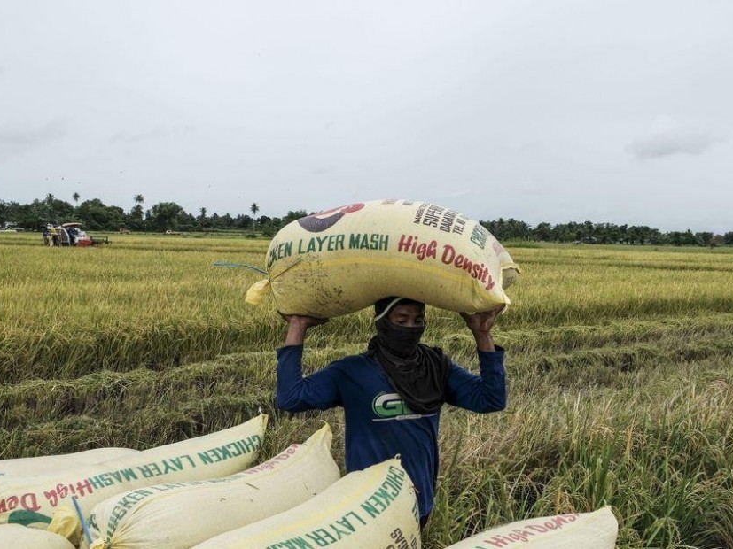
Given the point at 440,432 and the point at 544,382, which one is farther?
the point at 544,382

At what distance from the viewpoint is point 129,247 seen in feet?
77.1

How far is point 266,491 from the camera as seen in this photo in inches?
74.4

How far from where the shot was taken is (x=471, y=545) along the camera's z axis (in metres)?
1.73

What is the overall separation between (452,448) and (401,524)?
1.25 metres

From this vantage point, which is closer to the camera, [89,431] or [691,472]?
[691,472]

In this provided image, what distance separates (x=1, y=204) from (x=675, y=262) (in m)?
70.9

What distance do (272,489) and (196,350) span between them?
171 inches

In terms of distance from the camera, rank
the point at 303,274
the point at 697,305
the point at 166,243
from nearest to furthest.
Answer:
the point at 303,274
the point at 697,305
the point at 166,243

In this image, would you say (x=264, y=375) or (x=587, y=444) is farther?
(x=264, y=375)

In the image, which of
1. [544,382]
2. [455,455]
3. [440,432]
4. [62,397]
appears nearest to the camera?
[455,455]

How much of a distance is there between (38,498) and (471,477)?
171 cm

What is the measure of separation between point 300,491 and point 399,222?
3.24ft

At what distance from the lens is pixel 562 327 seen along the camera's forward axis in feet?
26.7

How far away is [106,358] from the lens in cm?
546

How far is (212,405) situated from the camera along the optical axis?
4190 millimetres

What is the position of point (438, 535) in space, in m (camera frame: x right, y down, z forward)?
(0.27, 0.97, 2.13)

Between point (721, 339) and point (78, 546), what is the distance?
8433 mm

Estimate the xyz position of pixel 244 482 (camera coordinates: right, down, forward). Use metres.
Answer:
(-0.40, 0.67, 1.86)

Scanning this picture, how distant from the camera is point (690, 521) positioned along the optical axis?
2.42m

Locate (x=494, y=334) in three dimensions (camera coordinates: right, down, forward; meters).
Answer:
(1.63, 0.76, 7.28)

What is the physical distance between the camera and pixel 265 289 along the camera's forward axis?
7.18ft

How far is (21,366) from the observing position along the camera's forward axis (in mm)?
4999
